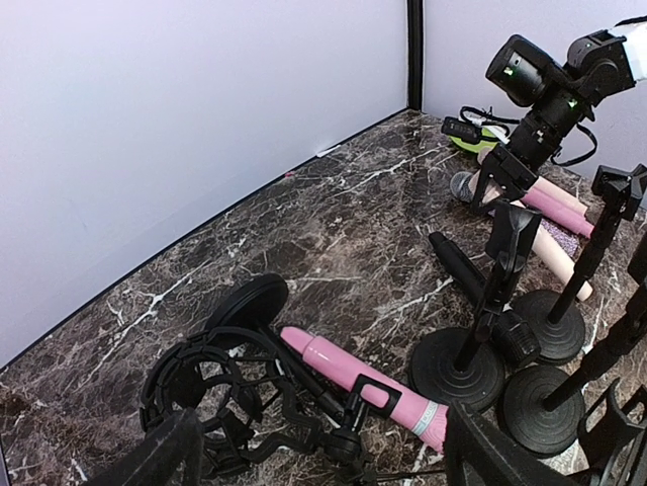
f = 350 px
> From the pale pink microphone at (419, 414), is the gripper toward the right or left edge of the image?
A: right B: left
B: left
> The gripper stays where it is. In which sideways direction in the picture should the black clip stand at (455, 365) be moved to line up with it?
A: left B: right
A: left
